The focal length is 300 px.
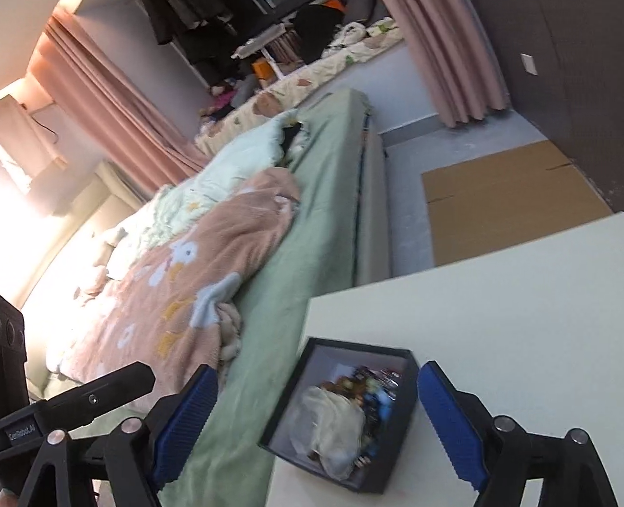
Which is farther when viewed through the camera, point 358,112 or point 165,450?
point 358,112

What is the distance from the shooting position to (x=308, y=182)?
726 mm

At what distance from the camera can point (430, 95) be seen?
51.84 inches

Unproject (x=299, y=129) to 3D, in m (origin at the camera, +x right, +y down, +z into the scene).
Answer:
(-0.044, -0.435, 0.970)

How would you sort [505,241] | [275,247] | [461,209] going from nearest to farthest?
[275,247] < [505,241] < [461,209]

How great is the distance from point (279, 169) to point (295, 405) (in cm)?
58.8

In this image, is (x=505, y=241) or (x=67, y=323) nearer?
(x=505, y=241)

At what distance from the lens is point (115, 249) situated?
1320 mm

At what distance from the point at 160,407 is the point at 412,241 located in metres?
1.052

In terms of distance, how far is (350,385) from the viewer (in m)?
0.241

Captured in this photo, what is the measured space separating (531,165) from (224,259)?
47.37 inches

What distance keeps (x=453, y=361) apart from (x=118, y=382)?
0.263m

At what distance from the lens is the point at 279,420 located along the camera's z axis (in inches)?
9.25

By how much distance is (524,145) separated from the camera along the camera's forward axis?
40.79 inches

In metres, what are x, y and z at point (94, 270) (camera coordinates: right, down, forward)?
(-1.158, 0.054, 1.262)

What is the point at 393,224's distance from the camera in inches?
45.86

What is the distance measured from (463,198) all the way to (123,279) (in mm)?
1446

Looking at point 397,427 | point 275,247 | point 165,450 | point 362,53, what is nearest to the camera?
point 165,450

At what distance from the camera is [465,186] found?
3.536 feet

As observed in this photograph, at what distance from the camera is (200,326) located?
1.365 ft

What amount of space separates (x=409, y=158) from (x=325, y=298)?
4.352 ft

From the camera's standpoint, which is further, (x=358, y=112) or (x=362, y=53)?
(x=362, y=53)

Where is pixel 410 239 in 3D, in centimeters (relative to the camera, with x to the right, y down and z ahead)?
(36.3, -5.7, 105.3)
